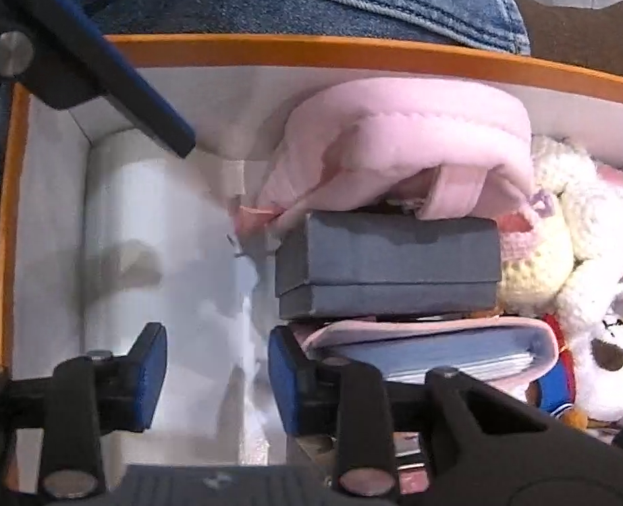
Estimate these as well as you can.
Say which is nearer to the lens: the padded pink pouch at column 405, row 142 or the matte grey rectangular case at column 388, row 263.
the padded pink pouch

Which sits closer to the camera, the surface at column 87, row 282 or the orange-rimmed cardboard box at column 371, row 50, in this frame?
the orange-rimmed cardboard box at column 371, row 50

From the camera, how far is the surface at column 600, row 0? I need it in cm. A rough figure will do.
roughly 88 centimeters

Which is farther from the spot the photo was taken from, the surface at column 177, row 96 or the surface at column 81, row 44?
the surface at column 177, row 96

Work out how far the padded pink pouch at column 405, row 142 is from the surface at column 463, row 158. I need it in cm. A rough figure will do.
roughly 2 centimeters

